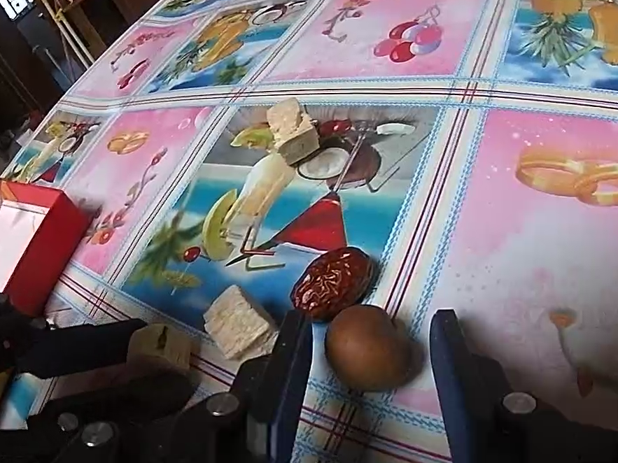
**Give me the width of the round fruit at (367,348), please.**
0.026 m

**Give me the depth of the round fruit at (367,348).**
0.110 m

